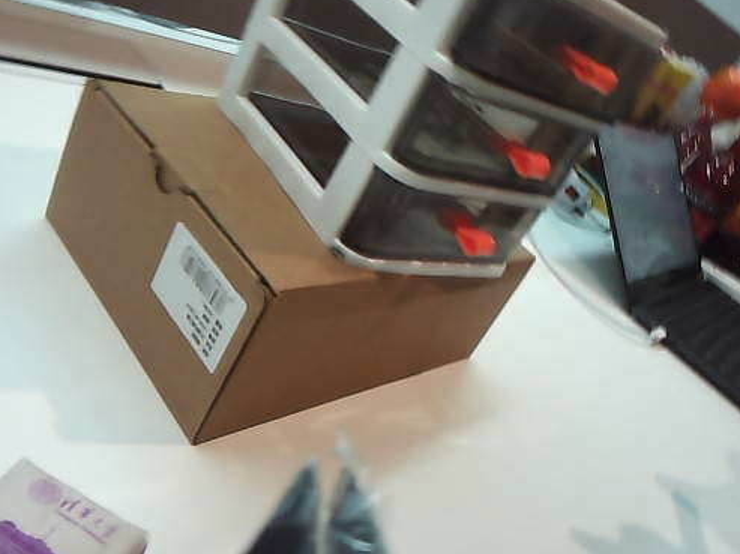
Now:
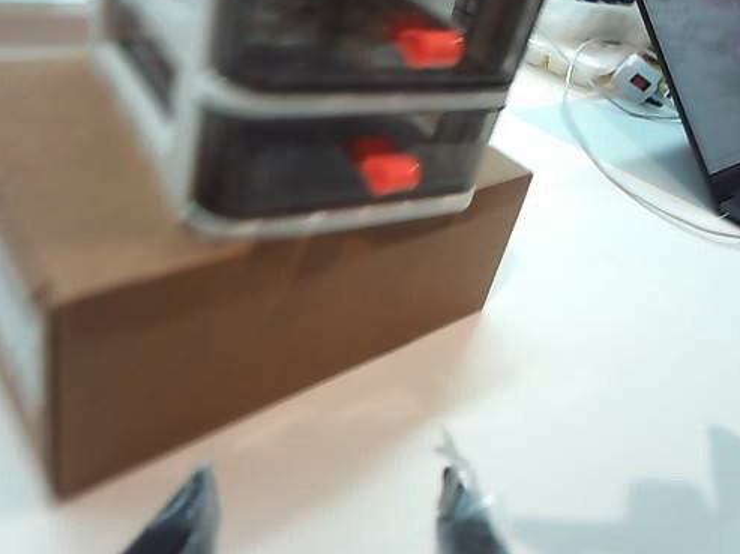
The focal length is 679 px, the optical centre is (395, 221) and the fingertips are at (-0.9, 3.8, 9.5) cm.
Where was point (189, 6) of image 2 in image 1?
[375, 101]
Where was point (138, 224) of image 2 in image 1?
[298, 244]
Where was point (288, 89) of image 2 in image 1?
[431, 172]
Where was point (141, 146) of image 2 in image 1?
[284, 182]
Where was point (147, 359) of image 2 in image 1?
[297, 344]
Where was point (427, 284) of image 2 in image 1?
[452, 328]
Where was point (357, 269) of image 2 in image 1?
[423, 307]
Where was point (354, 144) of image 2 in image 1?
[445, 217]
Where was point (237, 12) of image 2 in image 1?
[421, 117]
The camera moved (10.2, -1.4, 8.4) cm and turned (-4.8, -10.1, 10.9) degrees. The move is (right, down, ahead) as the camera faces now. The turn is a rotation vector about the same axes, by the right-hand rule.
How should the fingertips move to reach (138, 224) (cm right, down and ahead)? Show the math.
Same point in image 1: (298, 244)
Lens distortion: small
With the camera's turn undone = (298, 244) rotated by (4.8, 10.1, -10.9) degrees = (418, 194)
Parallax in x = 418 − 138 = 280 px
Pixels from centre = 418 − 395 = 23 px
Depth = (focal length × move right − pixels from centre × move ahead) / parallax = (679 × 10.2 − 23 × 8.4) / 280 = (6925.8 − 193.2) / 280 = 6732.6 / 280 = 24.0 cm
Right of the camera = (x − centre x) × depth / focal length = (138 − 395) × 24.0 / 679 = -9.1 cm
Down from the camera = (y − centre y) × depth / focal length = (224 − 221) × 24.0 / 679 = 0.1 cm
Offset = (right, down, depth) − fingertips = (-9.1, 0.1, 24.0) − (-0.9, 3.8, 9.5) = (-8.2, -3.7, 14.5) cm
Between the fingers? no
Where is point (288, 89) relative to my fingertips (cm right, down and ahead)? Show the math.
Same point in image 1: (431, 172)
Lens distortion: small
With the camera's turn undone = (431, 172) rotated by (4.8, 10.1, -10.9) degrees = (538, 95)
Parallax in x = 538 − 288 = 250 px
Pixels from centre = 538 − 395 = 143 px
Depth = (focal length × move right − pixels from centre × move ahead) / parallax = (679 × 10.2 − 143 × 8.4) / 250 = (6925.8 − 1201.2) / 250 = 5724.6 / 250 = 22.9 cm
Right of the camera = (x − centre x) × depth / focal length = (288 − 395) × 22.9 / 679 = -3.6 cm
Down from the camera = (y − centre y) × depth / focal length = (89 − 221) × 22.9 / 679 = -4.5 cm
Offset = (right, down, depth) − fingertips = (-3.6, -4.5, 22.9) − (-0.9, 3.8, 9.5) = (-2.7, -8.3, 13.4) cm
Between the fingers? no
